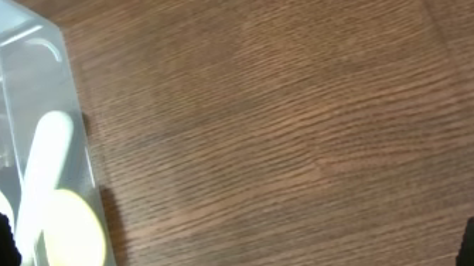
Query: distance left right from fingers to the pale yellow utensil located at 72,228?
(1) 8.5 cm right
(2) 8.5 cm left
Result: 2
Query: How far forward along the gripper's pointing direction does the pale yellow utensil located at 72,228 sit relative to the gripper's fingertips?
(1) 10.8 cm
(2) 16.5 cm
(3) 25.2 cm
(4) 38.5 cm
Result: 1
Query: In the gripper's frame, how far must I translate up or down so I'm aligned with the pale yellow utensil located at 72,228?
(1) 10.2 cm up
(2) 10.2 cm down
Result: 2
